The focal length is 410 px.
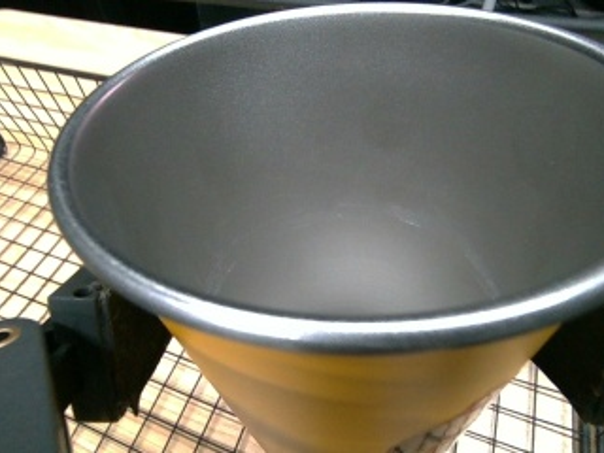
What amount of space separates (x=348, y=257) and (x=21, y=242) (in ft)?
0.684

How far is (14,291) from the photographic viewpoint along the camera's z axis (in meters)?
0.212

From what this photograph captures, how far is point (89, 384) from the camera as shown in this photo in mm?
69

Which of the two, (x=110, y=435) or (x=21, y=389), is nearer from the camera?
(x=21, y=389)

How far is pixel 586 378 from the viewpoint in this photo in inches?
2.76

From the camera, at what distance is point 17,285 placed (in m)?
0.214

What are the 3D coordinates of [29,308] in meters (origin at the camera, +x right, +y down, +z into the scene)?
(-0.137, 0.041, 0.205)

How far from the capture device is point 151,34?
378mm

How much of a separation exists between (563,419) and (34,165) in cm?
32.3

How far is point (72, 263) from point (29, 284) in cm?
2.3

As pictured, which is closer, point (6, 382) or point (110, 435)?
point (6, 382)

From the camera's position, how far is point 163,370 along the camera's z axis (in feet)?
0.587

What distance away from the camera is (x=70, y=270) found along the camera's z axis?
0.217 metres

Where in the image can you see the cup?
[378, 218]

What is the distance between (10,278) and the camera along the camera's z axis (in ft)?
0.715

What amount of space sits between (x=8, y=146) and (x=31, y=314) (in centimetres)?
15.1

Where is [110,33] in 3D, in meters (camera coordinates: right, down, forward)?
(-0.182, -0.184, 0.389)
